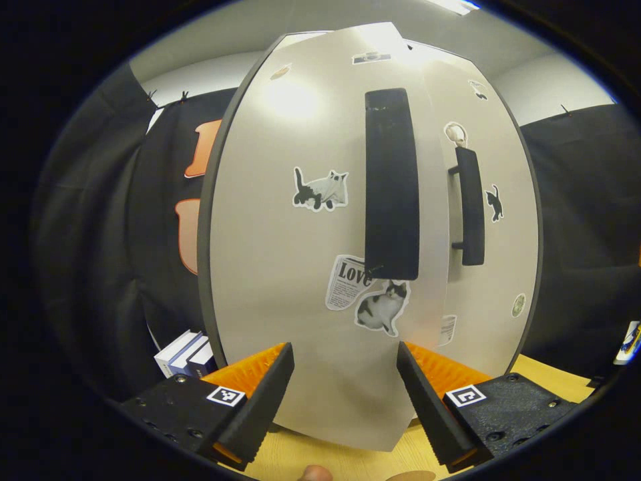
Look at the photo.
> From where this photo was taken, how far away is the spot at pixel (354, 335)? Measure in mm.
134
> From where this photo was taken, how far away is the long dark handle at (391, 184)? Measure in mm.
121
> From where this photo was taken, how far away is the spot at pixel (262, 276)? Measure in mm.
142
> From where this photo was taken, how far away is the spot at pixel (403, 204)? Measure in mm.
119
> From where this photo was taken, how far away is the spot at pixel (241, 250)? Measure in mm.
143
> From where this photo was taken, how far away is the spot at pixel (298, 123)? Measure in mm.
146
